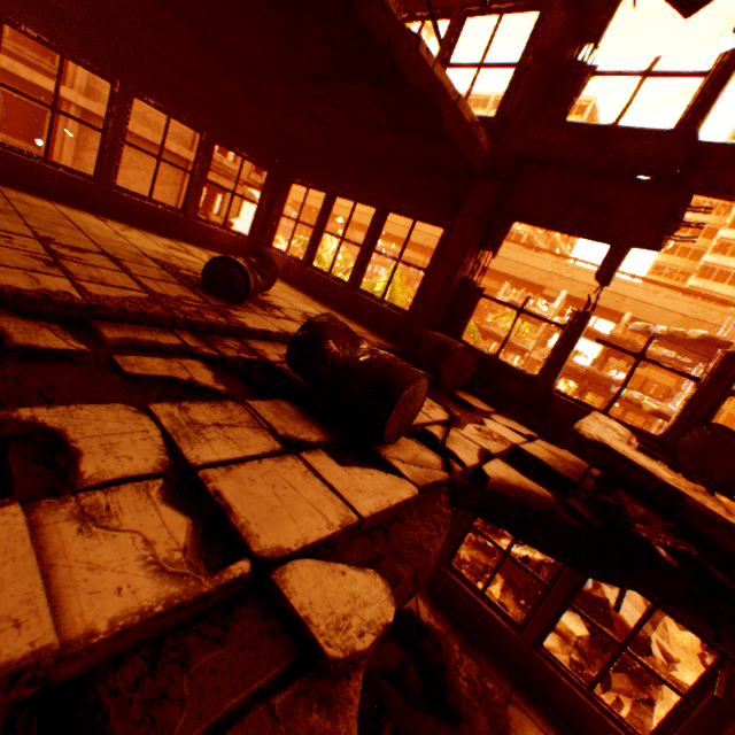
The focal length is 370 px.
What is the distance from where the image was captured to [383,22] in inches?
118

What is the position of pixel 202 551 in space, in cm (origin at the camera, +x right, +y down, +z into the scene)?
(-57, 64, 127)

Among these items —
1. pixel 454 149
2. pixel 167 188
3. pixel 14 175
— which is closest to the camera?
pixel 454 149

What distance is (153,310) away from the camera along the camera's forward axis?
283cm

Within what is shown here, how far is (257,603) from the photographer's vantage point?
116cm

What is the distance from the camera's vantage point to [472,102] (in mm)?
62656

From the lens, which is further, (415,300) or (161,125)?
(161,125)

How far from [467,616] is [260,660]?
17.0 ft

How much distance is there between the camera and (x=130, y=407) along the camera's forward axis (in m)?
1.76

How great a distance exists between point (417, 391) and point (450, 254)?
3.46 metres

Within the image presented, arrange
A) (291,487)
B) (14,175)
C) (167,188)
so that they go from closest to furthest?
(291,487) < (14,175) < (167,188)

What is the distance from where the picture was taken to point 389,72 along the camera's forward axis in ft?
11.1

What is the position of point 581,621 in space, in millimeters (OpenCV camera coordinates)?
(8738, 10377, 14992)

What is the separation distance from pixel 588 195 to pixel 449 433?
3.58m

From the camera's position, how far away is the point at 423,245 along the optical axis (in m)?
47.6

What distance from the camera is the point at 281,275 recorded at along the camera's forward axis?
25.8ft

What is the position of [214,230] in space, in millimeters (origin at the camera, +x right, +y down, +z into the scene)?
(-3134, -2805, 7512)

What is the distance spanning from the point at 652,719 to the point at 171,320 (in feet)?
68.1

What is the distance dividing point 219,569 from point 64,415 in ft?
3.16

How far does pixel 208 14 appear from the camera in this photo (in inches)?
148

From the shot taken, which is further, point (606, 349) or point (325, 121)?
point (606, 349)

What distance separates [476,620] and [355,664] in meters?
4.93
